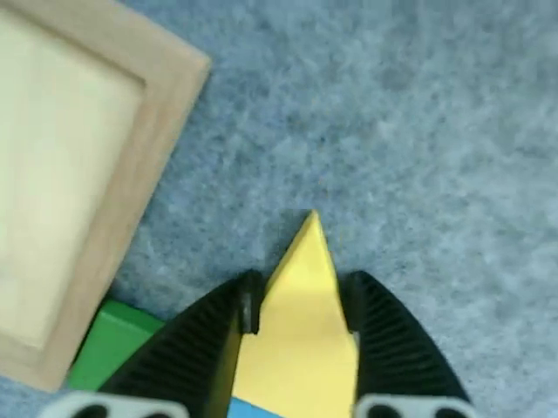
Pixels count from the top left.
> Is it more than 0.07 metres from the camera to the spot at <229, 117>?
Yes
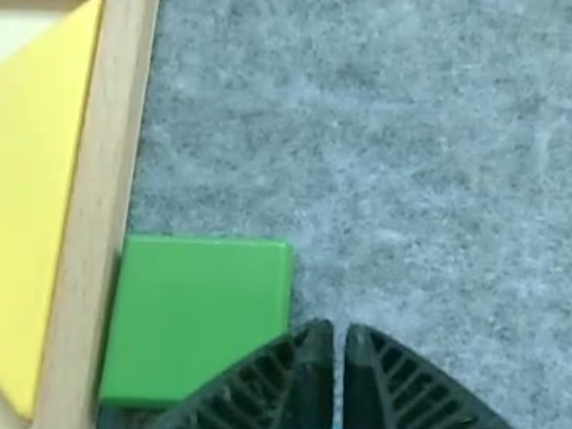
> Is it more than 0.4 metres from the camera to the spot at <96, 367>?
No
